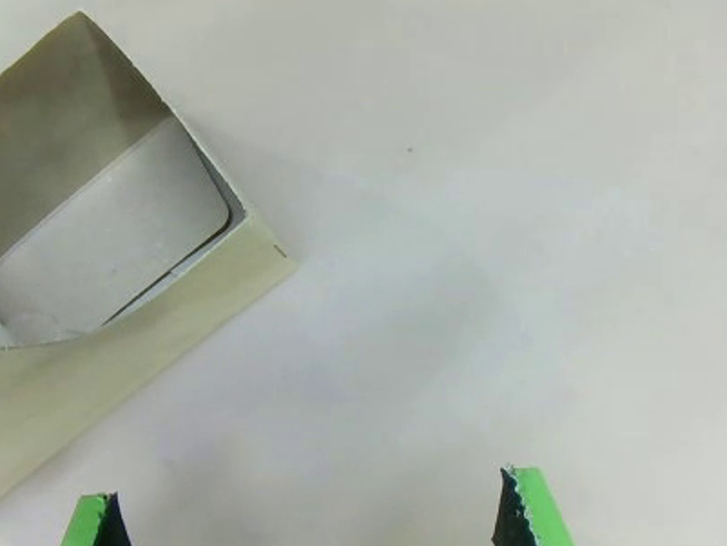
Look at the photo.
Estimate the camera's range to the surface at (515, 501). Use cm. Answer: Around 12 centimetres
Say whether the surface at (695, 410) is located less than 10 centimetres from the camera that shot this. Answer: No
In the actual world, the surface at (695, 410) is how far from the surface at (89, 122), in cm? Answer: Around 25 centimetres
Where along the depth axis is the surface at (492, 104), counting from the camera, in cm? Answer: Around 25 centimetres
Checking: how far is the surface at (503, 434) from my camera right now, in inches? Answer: Around 9 inches
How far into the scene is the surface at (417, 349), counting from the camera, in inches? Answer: Around 9 inches
